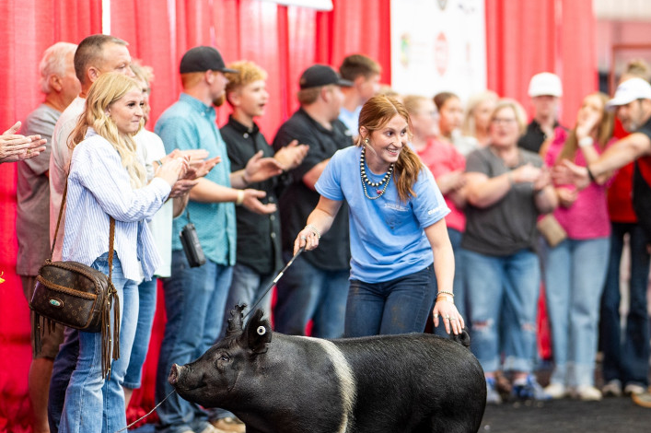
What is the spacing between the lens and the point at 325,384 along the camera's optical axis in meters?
7.13

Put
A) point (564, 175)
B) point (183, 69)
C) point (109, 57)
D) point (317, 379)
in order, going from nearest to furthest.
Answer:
point (317, 379)
point (109, 57)
point (183, 69)
point (564, 175)

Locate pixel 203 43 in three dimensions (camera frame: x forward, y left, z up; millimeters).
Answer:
(11677, 655, 930)

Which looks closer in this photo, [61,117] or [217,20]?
[61,117]

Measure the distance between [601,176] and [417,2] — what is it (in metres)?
2.93

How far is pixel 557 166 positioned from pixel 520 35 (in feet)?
16.5

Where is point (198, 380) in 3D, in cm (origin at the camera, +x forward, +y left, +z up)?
(715, 42, -54)

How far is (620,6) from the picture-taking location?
38.7 meters

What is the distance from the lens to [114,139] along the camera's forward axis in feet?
24.9

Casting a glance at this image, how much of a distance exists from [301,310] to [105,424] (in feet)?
11.5

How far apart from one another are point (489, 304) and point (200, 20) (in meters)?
2.48

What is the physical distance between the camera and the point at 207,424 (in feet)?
34.2

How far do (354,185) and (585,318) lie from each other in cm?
539

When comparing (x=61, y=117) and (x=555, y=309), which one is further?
(x=555, y=309)

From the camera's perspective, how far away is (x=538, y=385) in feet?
43.7

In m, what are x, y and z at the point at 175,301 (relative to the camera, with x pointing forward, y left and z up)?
(9.96, 0.69, -0.39)

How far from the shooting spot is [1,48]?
951 cm

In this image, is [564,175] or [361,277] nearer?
[361,277]

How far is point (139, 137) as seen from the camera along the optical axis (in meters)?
8.68

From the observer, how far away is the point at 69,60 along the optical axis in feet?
30.1

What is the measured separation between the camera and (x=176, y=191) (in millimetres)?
8211

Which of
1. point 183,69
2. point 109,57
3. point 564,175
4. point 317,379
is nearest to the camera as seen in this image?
point 317,379

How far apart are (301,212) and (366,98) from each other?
1393mm
